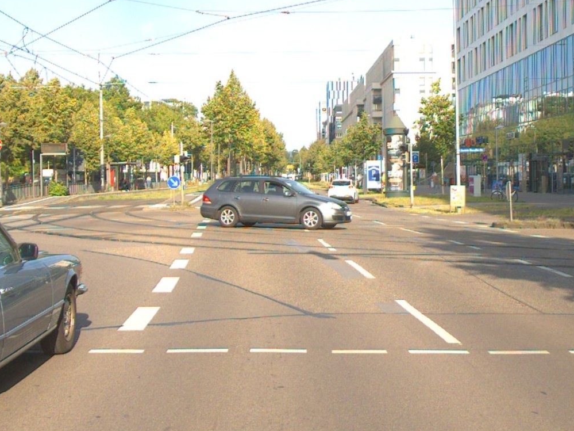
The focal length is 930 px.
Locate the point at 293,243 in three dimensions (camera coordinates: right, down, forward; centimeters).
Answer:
(15, 58, 2028)

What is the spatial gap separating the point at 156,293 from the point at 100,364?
4349mm

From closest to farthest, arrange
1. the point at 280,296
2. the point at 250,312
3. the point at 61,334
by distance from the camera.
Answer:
the point at 61,334 < the point at 250,312 < the point at 280,296

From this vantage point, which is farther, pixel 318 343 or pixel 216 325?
pixel 216 325

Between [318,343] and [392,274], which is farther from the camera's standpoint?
[392,274]

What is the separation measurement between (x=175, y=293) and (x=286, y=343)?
3729 millimetres

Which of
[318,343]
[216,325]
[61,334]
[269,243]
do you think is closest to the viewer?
[61,334]

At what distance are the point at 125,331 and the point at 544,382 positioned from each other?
4.19 meters

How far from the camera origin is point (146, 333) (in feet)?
29.6

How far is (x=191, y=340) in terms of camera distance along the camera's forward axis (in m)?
8.65

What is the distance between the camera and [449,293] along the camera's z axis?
1197cm

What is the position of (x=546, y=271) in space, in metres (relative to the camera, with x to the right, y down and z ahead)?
(3.95, 0.81, 14.08)

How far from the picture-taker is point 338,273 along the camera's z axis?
14178mm

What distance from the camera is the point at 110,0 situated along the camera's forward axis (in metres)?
23.3

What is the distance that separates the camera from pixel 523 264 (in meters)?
15.3

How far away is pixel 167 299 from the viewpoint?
11.4m

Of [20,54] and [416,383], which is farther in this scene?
[20,54]

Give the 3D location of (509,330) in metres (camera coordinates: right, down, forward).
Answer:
(2.18, 1.07, 9.09)

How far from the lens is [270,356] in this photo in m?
7.93

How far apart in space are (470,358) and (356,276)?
19.0 feet

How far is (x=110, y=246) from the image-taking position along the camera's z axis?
65.6ft

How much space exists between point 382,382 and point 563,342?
233cm

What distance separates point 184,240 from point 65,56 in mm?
14037
